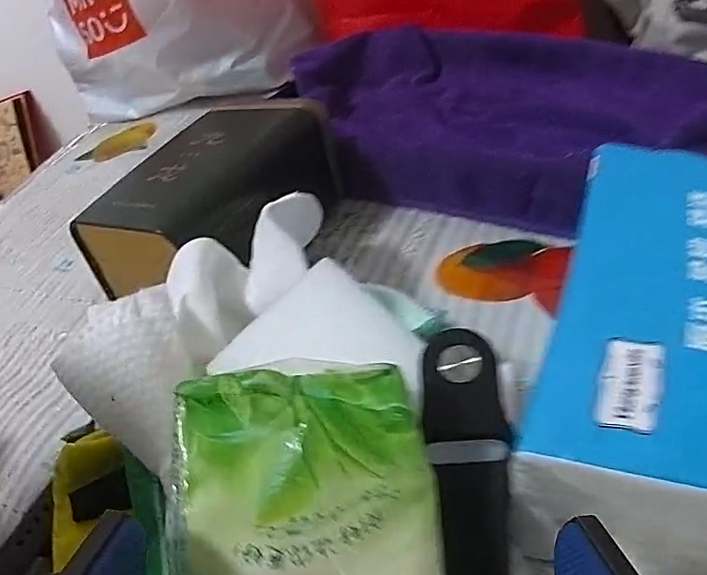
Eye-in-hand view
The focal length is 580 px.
Query: Between point (111, 366) and point (376, 408), what's closest to the camera? Answer in a sentence.
Result: Point (376, 408) is closer.
Query: From this vantage point, how far off is the green tissue pack seen at (309, 523)? Tell me briefly.
Result: Around 11.2 cm.
Query: Let me know the depth of point (185, 488). Tell me briefly.
Result: 11.5 cm.
Query: What is the distance between point (376, 408) and the green tissue pack seen at (309, 523), measured point to point? Tell me briefly.
Result: Just about 3.0 cm.
Query: Which has the larger depth value, point (341, 468) or point (451, 297)? Answer in a sentence.
Result: It would be point (451, 297).
Query: Kindly provide the distance between point (492, 26) and point (111, 366). Answer in a sentence.
Result: My estimate is 41.0 cm.
Query: closer to camera: point (668, 418) or point (492, 26)? Tell me briefly.
Result: Point (668, 418), I think.
